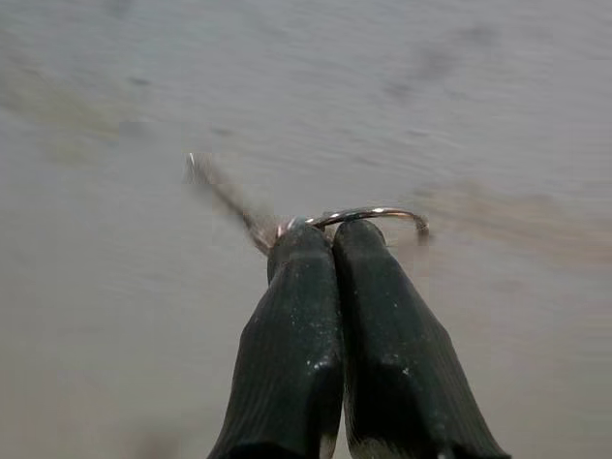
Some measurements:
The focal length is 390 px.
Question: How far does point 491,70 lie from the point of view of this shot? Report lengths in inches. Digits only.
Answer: 6.5

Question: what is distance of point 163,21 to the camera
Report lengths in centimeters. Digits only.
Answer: 18.3

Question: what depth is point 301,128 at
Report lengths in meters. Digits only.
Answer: 0.195

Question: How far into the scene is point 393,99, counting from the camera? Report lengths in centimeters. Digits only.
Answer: 17.9

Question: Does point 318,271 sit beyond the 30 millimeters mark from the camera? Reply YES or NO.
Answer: YES

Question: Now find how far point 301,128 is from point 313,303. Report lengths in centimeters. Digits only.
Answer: 14.5

